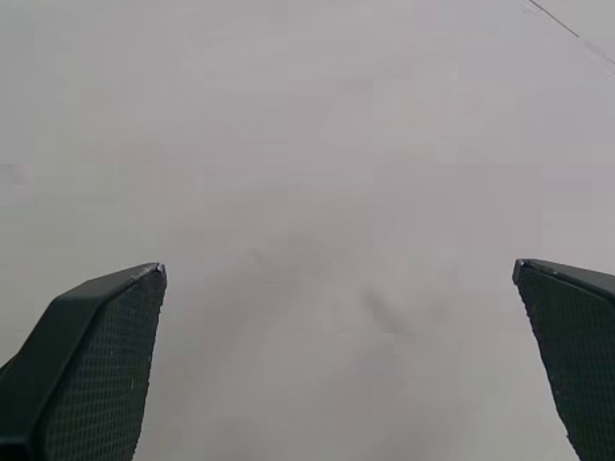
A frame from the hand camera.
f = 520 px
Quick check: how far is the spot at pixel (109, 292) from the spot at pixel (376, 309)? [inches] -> It's about 3.9in.
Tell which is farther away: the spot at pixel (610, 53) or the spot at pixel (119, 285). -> Probably the spot at pixel (610, 53).
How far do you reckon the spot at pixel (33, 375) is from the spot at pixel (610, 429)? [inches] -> roughly 3.0in
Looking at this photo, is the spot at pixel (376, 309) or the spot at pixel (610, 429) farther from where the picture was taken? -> That's the spot at pixel (376, 309).
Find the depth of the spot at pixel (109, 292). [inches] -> Close to 3.0in.
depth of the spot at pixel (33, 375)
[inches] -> Looks like 2.4in.
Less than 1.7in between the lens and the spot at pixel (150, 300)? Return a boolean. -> false
